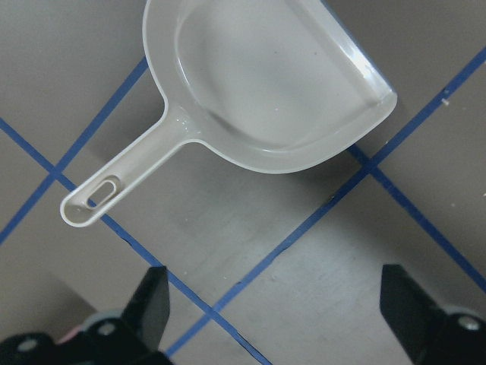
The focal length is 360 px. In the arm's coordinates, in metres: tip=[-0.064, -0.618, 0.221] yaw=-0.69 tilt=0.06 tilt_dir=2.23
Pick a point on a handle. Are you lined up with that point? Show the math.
Handle: pixel (88, 201)
Where the gripper would land: (277, 178)
Offset right in the image ≈ -0.164 m
Offset up in the image ≈ -0.006 m
Image right, in the arm's axes = (cos(yaw), sin(yaw)) = (cos(-0.69), sin(-0.69)) = (0.771, -0.637)
Image up, in the arm's axes = (-sin(yaw), cos(yaw)) = (0.637, 0.771)
Move = offset right · image right + offset up · image up = -0.164 · (0.771, -0.637) + (-0.006) · (0.637, 0.771) = (-0.130, 0.100) m
Target = tip + move = (-0.064, -0.618) + (-0.130, 0.100) = (-0.194, -0.518) m
Length of the move = √((-0.130)² + 0.100²) = 0.164 m
Lined up (within 0.02 m)? 0.164 ≥ 0.02, so no
